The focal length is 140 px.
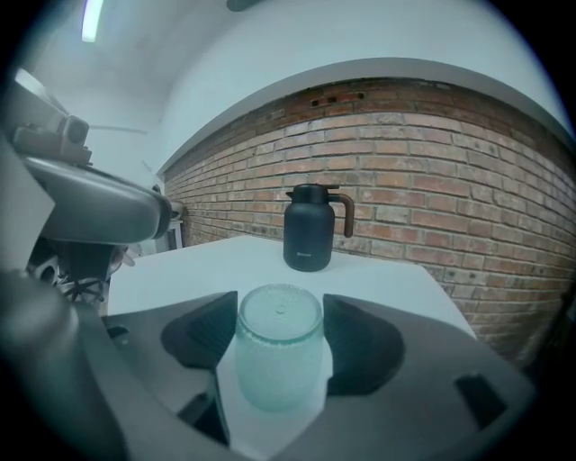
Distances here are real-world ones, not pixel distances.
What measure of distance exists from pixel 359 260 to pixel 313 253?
207mm

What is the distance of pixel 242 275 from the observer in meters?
0.316

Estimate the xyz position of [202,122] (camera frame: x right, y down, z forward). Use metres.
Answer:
(-0.524, -0.702, 0.666)

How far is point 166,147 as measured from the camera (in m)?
1.154

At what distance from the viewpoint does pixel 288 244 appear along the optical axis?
1.118ft

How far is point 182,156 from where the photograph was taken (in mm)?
1098

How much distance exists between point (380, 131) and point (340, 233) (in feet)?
1.311

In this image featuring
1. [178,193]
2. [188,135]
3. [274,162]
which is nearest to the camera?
[274,162]

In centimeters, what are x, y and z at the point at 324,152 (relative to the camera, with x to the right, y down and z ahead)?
(15.8, -29.8, 46.9)

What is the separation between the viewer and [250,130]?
64.3 centimetres

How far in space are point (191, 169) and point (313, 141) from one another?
1.148 meters

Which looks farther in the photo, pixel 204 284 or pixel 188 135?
pixel 188 135

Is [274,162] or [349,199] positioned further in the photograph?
[274,162]

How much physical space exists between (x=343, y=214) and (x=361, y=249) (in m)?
0.142

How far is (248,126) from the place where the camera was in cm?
64.5

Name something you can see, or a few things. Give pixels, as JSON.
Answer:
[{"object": "upside-down cup", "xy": [278, 348]}]

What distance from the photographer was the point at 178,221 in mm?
1210

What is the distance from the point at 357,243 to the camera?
0.448 metres
